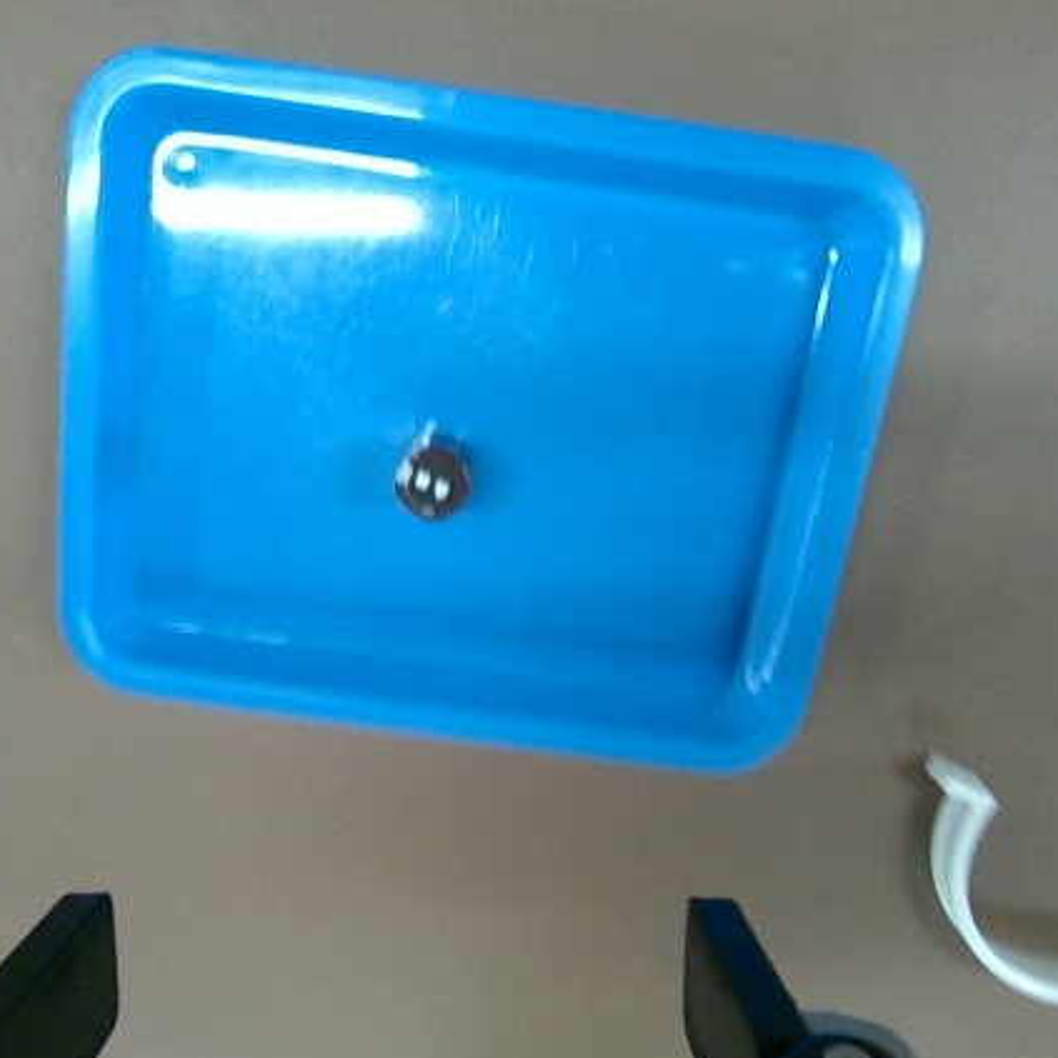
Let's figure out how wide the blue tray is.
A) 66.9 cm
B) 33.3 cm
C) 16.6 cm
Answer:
B) 33.3 cm
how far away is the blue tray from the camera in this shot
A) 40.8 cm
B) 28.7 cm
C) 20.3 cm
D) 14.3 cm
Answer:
A) 40.8 cm
